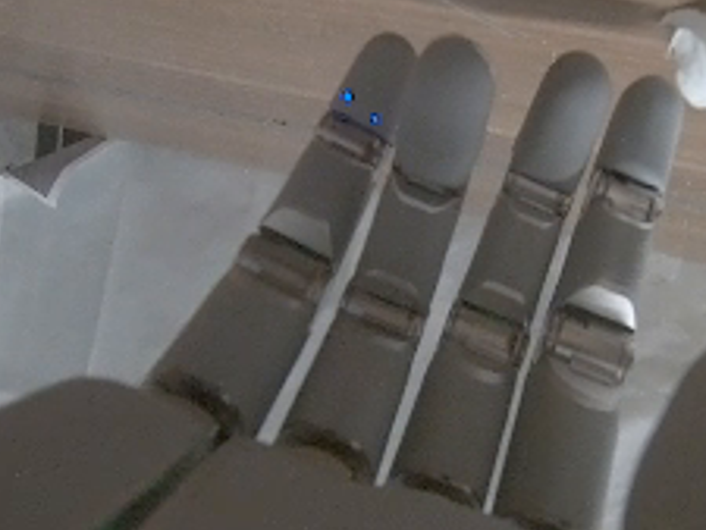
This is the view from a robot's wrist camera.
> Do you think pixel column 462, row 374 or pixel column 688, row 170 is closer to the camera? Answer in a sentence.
That would be pixel column 462, row 374.
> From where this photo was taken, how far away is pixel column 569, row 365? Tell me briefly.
Approximately 11.3cm.
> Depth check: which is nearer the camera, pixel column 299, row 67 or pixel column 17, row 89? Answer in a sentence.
It's pixel column 299, row 67.
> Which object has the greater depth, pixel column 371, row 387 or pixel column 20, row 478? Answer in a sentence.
I'd go with pixel column 371, row 387.
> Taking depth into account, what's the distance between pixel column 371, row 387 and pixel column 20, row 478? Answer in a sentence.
That's roughly 5.4cm.
